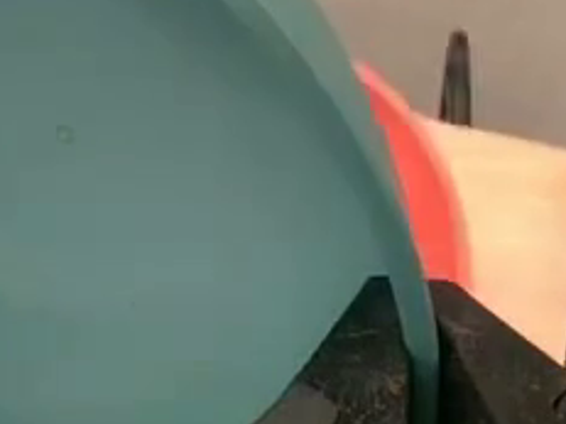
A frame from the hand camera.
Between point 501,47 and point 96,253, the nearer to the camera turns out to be point 96,253.
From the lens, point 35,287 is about 148 mm away.
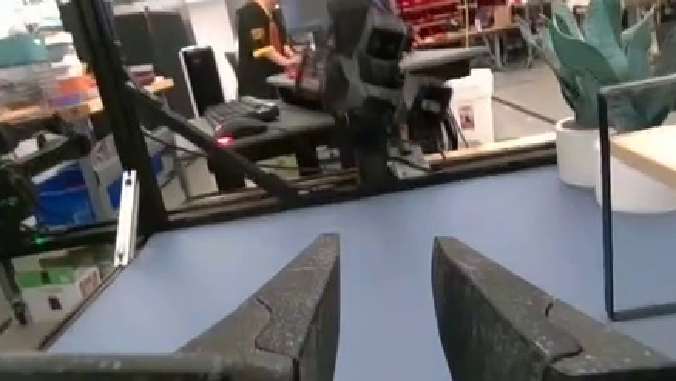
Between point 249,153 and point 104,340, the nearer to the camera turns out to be point 104,340.
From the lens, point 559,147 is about 684 mm away.
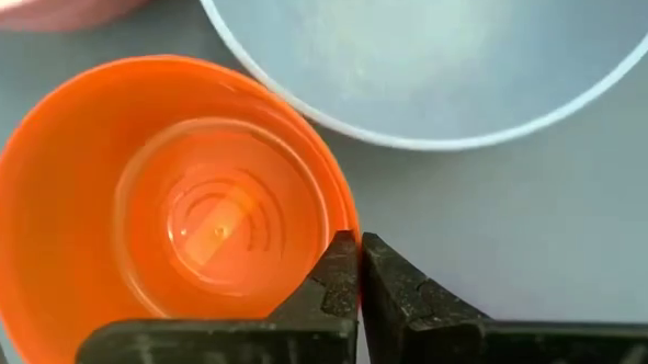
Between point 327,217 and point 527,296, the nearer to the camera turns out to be point 327,217.
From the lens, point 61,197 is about 126 mm away.
